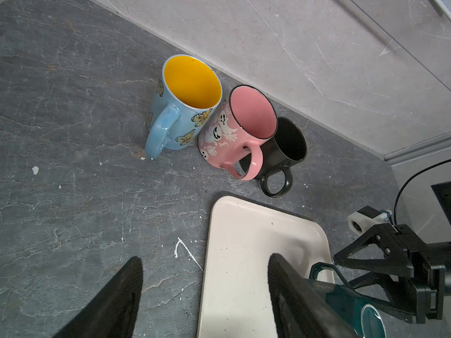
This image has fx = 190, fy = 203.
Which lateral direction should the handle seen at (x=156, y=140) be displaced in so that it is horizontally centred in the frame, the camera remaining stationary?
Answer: Right.
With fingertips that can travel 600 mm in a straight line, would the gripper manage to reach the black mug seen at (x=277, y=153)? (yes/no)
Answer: Yes.
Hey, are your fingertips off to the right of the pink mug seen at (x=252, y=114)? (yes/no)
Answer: No.
